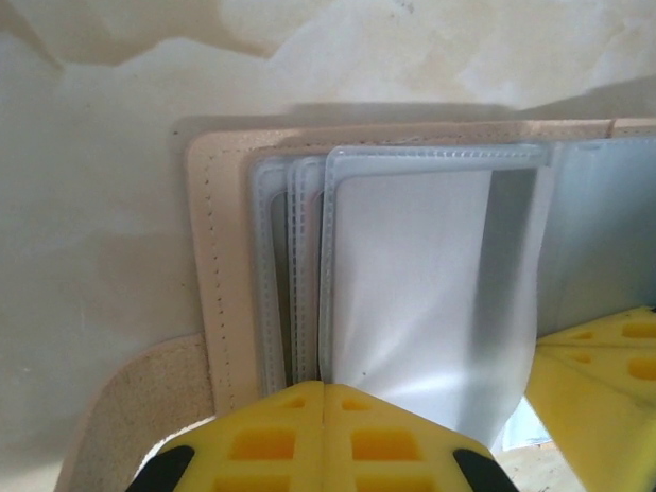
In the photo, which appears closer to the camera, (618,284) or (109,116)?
(109,116)

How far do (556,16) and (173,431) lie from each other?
130 millimetres

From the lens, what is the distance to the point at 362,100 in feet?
0.285

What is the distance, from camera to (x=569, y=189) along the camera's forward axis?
0.108 metres

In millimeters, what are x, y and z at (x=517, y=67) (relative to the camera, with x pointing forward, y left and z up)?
(99, -45, 42)

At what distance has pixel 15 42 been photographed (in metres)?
0.062

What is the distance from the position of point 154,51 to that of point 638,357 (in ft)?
0.404

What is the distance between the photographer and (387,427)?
0.070 m

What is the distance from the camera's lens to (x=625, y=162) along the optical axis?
11.3cm

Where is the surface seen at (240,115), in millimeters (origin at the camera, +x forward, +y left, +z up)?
(78, 16, 25)

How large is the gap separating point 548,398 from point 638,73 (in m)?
0.091

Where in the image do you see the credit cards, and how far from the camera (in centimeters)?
(412,269), 9.4 centimeters

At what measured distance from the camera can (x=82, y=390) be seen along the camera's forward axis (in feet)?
0.270

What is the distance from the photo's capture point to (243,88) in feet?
0.253

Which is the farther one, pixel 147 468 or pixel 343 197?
pixel 343 197

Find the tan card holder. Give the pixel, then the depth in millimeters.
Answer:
(205, 269), 82 millimeters

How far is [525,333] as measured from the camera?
0.111 meters

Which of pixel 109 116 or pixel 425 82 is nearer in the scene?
pixel 109 116

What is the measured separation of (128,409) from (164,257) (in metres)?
0.033
